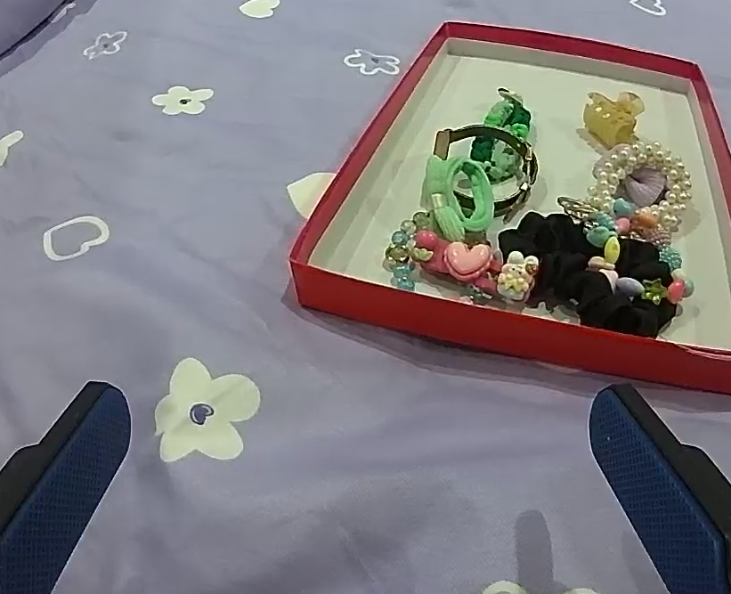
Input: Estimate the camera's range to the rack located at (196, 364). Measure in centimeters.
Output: I can't find the rack in this picture.
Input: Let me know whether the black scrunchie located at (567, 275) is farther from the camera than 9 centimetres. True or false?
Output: True.
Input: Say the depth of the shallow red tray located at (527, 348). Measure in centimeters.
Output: 21.4 centimetres.
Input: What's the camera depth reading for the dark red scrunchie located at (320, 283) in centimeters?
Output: I can't spot any dark red scrunchie.
